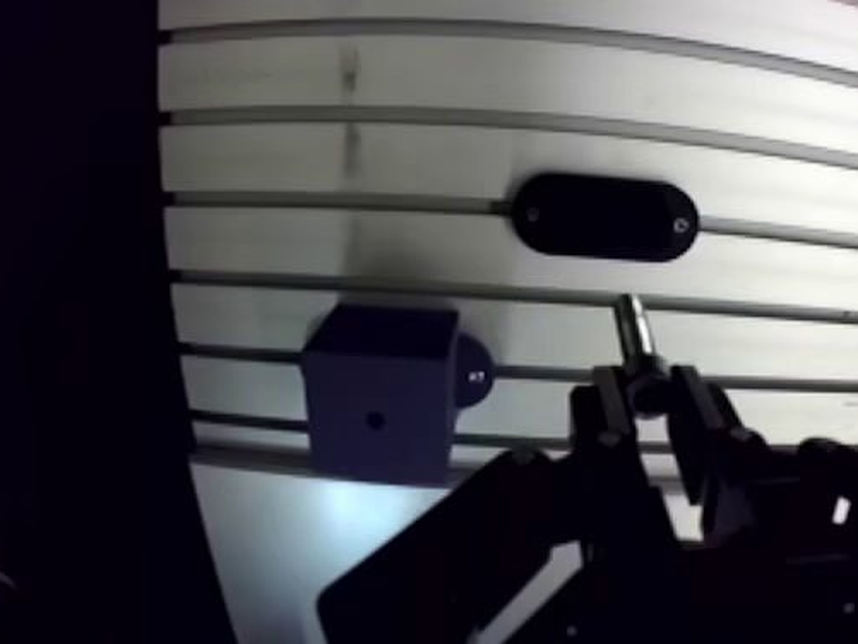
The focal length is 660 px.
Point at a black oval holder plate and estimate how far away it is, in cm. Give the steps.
Location: (583, 214)
Endpoints: (511, 210), (697, 224)
Span in pixels = sqrt((697 - 511)^2 + (224 - 210)^2) = 187 px
Physical span: about 10.4 cm
Distance from the camera = focal length * physical span / span in pixels = 660 * 10.4 / 187 = 36.7 cm
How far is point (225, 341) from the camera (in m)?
0.39
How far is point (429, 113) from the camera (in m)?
0.35
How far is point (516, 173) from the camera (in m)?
0.36
